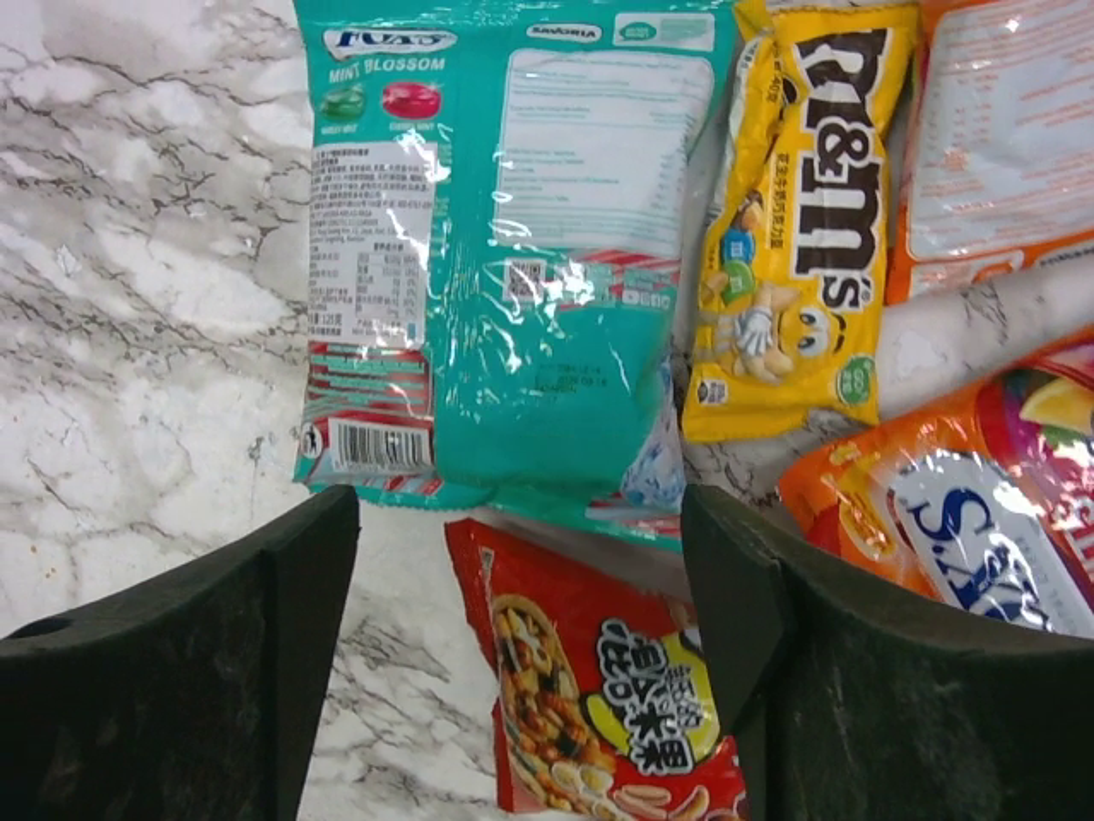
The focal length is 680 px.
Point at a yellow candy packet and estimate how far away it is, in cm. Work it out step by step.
Position in the image: (792, 281)
Edge pixels: (723, 214), (886, 230)
Span in the image = sqrt((886 - 723)**2 + (230 - 214)**2) = 164 px
Physical span ~ 4.7 cm
Depth = focal length * physical span / span in the image = 680 * 4.7 / 164 = 19.5 cm
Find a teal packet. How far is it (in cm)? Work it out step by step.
Position in the image: (503, 141)
Edge pixels: (310, 274), (679, 274)
Span in the image = 679 - 310 = 369 px
Physical span ~ 11.3 cm
Depth = focal length * physical span / span in the image = 680 * 11.3 / 369 = 20.8 cm
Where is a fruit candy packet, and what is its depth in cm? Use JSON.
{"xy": [963, 500], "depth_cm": 19.4}
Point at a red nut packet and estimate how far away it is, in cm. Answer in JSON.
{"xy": [605, 719], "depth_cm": 18.6}
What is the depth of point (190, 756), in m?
0.077
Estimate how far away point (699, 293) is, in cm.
20.5
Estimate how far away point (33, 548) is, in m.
0.264
